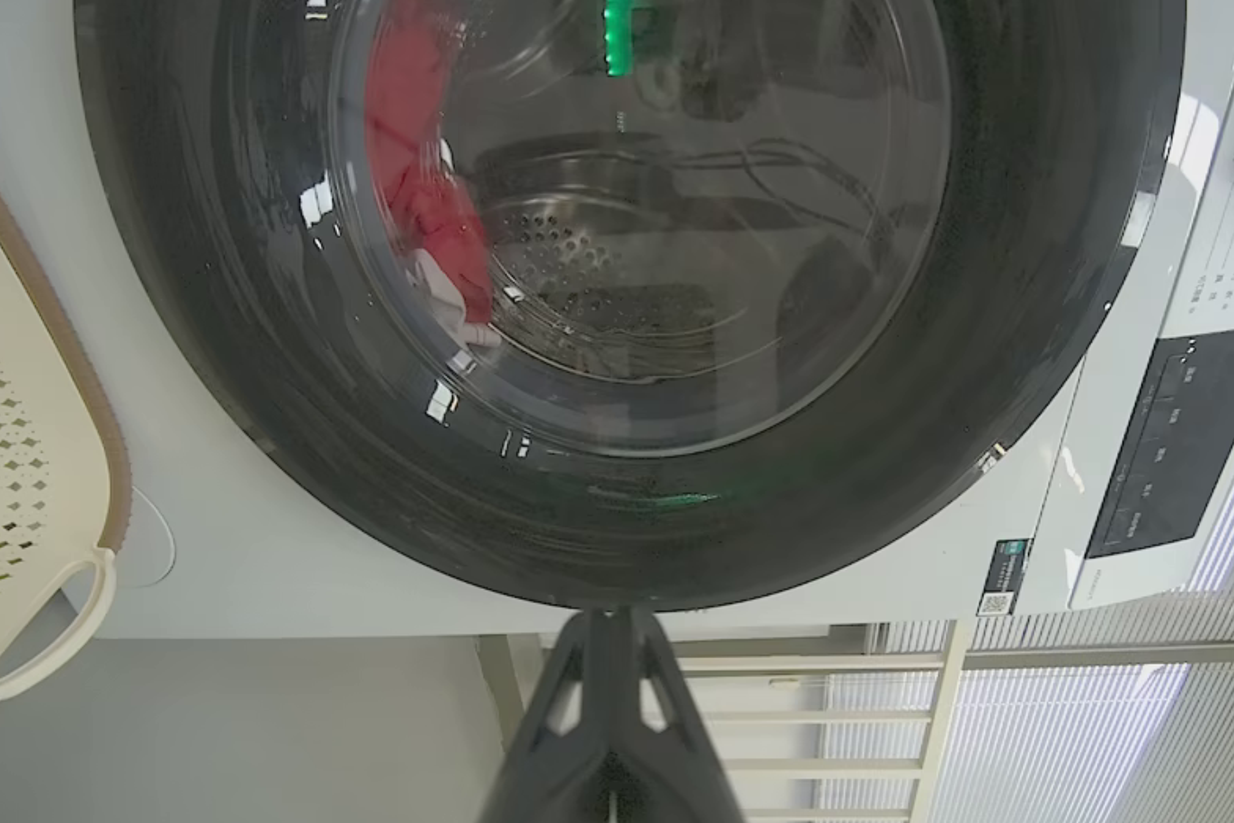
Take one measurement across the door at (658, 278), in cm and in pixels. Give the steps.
Real span: about 44.6 cm
Opposite edges: (142, 278), (1118, 278)
Apparent span = 1118 - 142 = 976 px
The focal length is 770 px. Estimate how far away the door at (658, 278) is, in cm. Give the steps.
Distance = focal length * real span / apparent span = 770 * 44.6 / 976 = 35.2 cm
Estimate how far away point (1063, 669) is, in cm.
151.4
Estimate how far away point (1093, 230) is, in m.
0.327
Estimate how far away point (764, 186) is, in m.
0.387
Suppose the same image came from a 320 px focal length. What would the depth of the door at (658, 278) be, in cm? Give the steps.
Distance = focal length * real span / apparent span = 320 * 44.6 / 976 = 14.6 cm
